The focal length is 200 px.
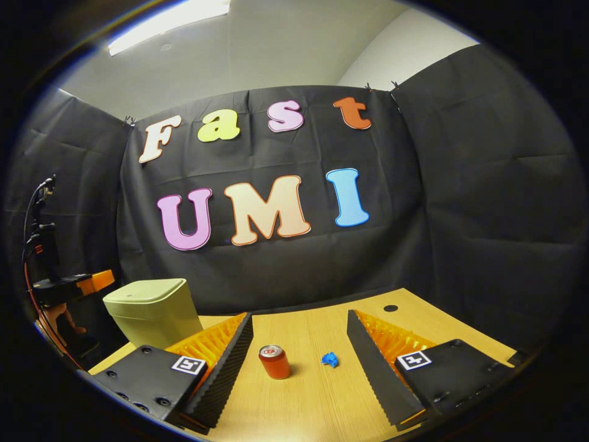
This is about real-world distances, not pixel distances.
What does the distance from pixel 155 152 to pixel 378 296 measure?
1.352m

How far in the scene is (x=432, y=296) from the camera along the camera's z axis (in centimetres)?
85.7

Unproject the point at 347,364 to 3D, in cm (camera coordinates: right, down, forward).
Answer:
(13.8, 39.6, 36.5)

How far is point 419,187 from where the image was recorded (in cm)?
89.0

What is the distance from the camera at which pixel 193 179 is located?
87.1cm

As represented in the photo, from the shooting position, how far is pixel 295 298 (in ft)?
2.732

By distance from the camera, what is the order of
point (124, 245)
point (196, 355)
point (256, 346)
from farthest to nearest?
point (124, 245) > point (256, 346) > point (196, 355)

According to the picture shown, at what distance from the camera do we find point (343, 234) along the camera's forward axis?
86.4 cm

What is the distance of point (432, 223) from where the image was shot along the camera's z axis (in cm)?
85.6

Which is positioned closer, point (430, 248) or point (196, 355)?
point (196, 355)

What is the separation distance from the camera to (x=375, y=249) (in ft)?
2.828

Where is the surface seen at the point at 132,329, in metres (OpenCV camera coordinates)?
(-0.343, 0.247, 0.252)

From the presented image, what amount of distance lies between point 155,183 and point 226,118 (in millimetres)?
538

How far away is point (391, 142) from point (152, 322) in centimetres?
122.6

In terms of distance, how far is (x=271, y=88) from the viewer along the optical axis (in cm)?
94.6

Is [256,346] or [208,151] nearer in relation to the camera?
[256,346]

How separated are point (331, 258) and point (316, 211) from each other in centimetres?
23.8
